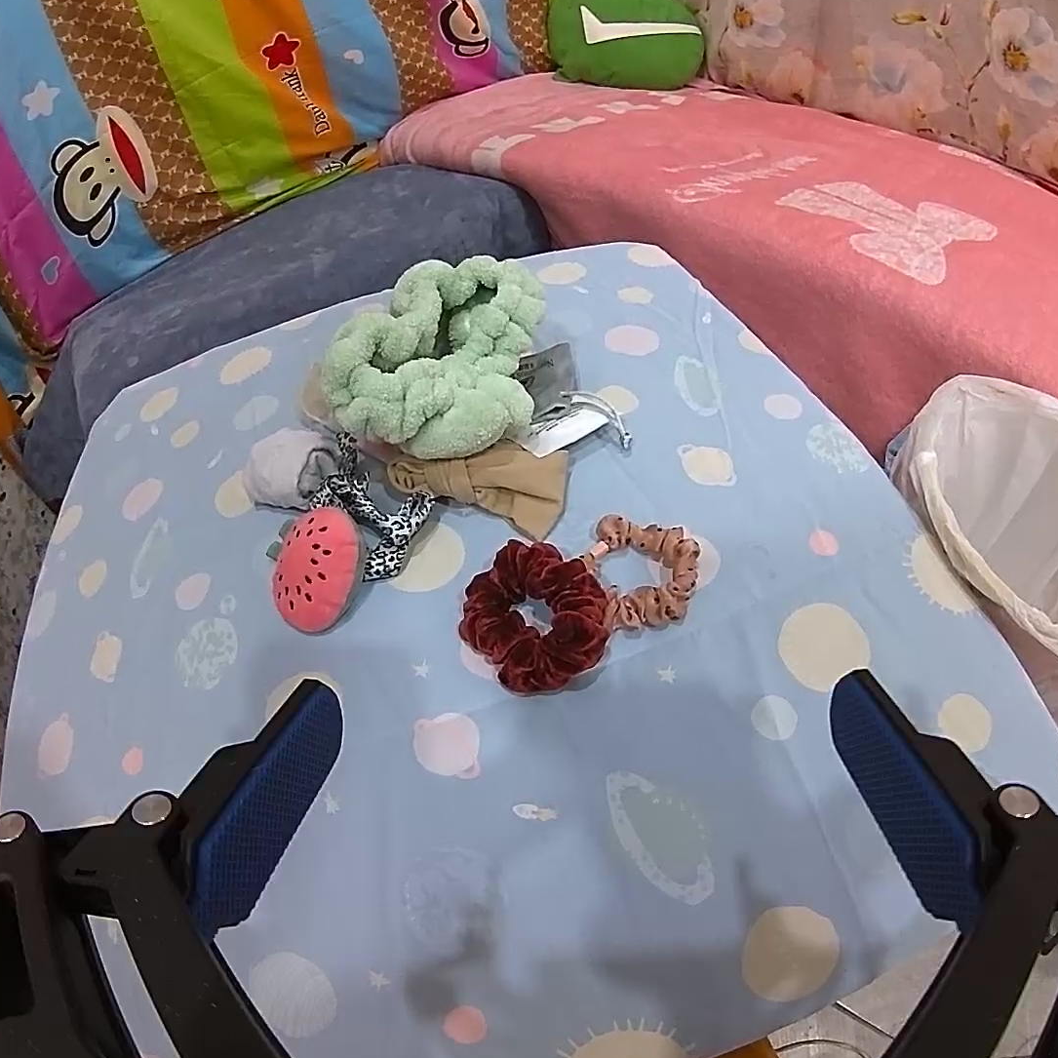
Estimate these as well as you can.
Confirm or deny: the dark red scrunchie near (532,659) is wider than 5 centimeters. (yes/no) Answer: yes
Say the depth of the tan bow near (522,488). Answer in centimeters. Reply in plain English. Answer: The tan bow near (522,488) is at a depth of 36.0 centimeters.
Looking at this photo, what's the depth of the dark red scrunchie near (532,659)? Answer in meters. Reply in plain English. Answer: The z-distance from the camera to the dark red scrunchie near (532,659) is 0.288 meters.
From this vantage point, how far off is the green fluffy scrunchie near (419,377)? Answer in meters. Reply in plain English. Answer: The depth of the green fluffy scrunchie near (419,377) is 0.322 meters.
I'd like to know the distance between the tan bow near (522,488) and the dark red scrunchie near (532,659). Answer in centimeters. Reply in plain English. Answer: The distance from the tan bow near (522,488) to the dark red scrunchie near (532,659) is 11.3 centimeters.
